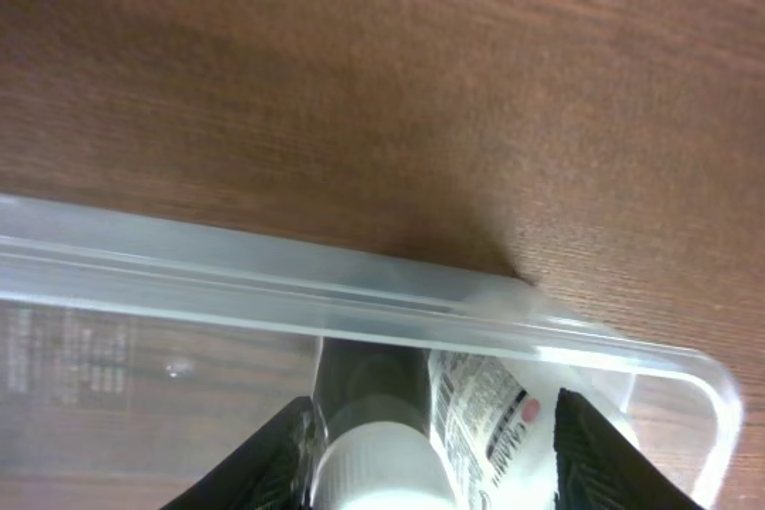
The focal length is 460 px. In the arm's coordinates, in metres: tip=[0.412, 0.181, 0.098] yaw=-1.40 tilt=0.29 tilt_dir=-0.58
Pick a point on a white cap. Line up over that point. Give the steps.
White cap: at (381, 461)
Going straight down, the gripper lands at: (413, 411)
Gap right in the picture ≈ -0.008 m
Gap up in the picture ≈ -0.005 m
Picture right, in the arm's axes = (cos(yaw), sin(yaw)) = (cos(-1.40), sin(-1.40)) = (0.170, -0.985)
Picture up, in the arm's axes = (-sin(yaw), cos(yaw)) = (0.985, 0.170)
Move = gap right * picture right + gap up * picture up = -0.008 * (0.170, -0.985) + (-0.005) * (0.985, 0.170) = (-0.006, 0.007) m
New position = tip + move = (0.412, 0.181) + (-0.006, 0.007) = (0.406, 0.188) m
Distance to move = sqrt((-0.006)^2 + 0.007^2) = 0.009 m
Already lined up (within 0.02 m)? 0.009 < 0.02, so yes
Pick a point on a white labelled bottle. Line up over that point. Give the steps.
White labelled bottle: at (496, 417)
Going straight down, the gripper lands at: (413, 411)
Gap right in the picture ≈ 0.030 m
Gap up in the picture ≈ -0.021 m
Picture right, in the arm's axes = (cos(yaw), sin(yaw)) = (cos(-1.40), sin(-1.40)) = (0.170, -0.985)
Picture up, in the arm's axes = (-sin(yaw), cos(yaw)) = (0.985, 0.170)
Move = gap right * picture right + gap up * picture up = 0.030 * (0.170, -0.985) + (-0.021) * (0.985, 0.170) = (-0.016, -0.033) m
New position = tip + move = (0.412, 0.181) + (-0.016, -0.033) = (0.396, 0.148) m
Distance to move = sqrt((-0.016)^2 + (-0.033)^2) = 0.037 m
Already lined up (within 0.02 m)? 0.037 >= 0.02, so no
